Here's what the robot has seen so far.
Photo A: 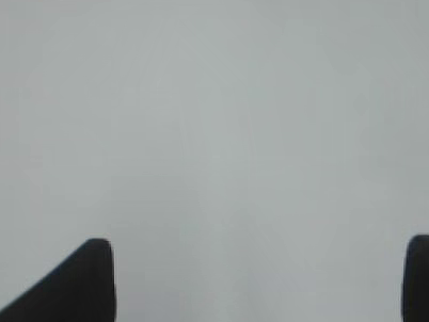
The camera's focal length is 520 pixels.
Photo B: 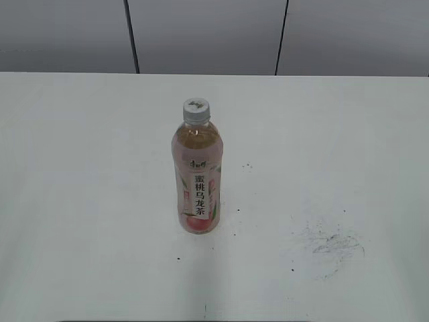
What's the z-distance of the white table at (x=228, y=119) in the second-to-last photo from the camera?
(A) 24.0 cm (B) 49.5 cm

B

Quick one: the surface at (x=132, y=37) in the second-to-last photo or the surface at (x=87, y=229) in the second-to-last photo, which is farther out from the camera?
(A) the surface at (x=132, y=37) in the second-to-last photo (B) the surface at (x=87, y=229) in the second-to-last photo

A

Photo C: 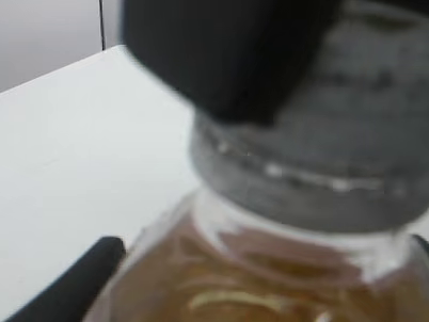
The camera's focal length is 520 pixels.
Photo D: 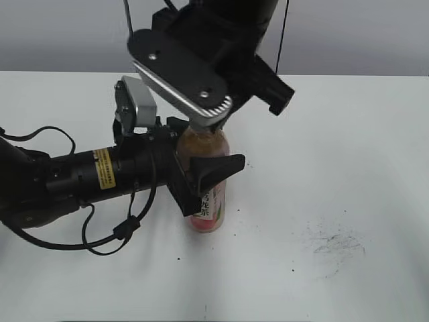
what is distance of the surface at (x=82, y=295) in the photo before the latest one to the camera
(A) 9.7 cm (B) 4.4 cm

A

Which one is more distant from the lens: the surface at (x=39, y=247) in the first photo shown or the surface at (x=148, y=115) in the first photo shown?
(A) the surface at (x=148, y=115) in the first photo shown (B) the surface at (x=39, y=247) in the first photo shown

A

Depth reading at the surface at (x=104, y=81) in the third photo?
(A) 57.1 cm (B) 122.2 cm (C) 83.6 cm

A

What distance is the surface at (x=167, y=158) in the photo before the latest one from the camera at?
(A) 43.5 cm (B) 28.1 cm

A

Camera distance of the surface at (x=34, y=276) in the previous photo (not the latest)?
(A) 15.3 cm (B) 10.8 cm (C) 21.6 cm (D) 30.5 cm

D

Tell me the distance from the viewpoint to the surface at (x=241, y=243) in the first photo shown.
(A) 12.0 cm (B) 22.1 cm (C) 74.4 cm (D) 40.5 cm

D

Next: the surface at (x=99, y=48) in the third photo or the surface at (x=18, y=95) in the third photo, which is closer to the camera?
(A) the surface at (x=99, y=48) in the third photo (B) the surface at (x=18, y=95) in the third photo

B

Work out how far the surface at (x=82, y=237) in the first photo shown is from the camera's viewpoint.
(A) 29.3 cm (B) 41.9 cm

B

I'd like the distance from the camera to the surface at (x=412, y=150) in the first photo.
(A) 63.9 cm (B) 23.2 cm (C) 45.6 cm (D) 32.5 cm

C

